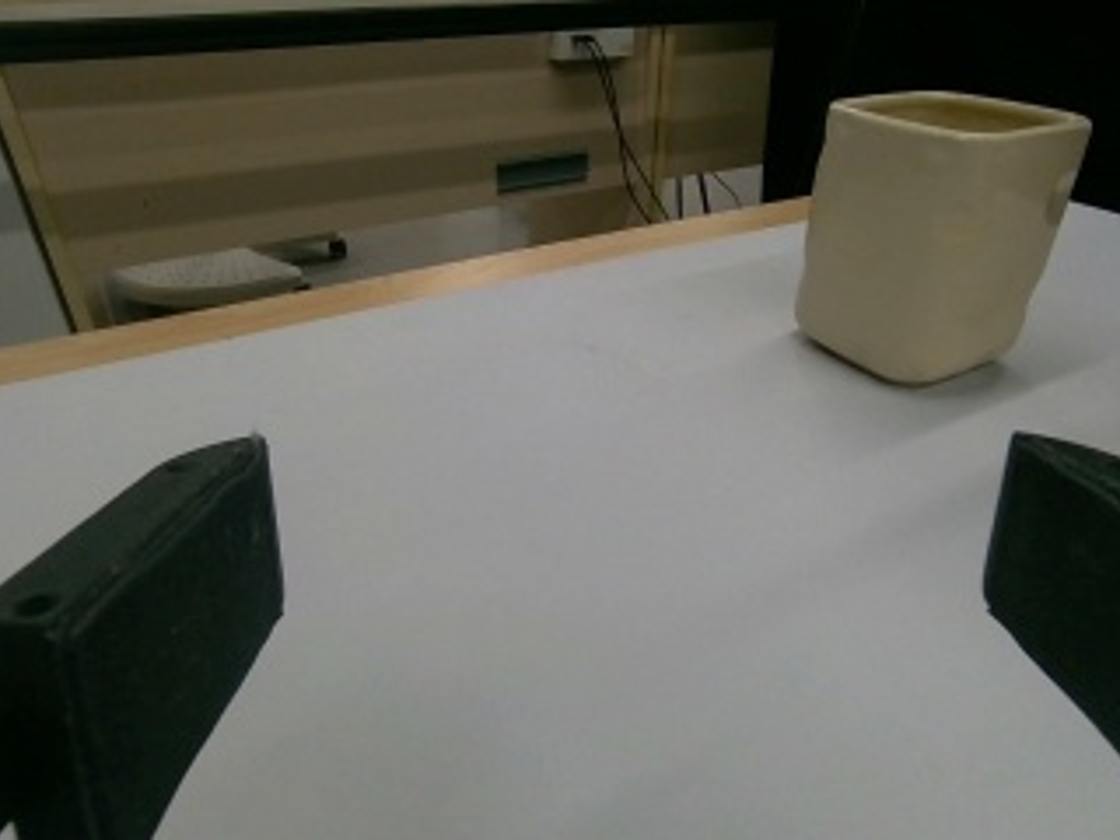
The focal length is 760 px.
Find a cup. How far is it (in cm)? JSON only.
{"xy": [950, 166], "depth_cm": 27.8}
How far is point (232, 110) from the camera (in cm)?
125.4
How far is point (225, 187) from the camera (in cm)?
131.4
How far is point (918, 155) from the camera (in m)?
0.28
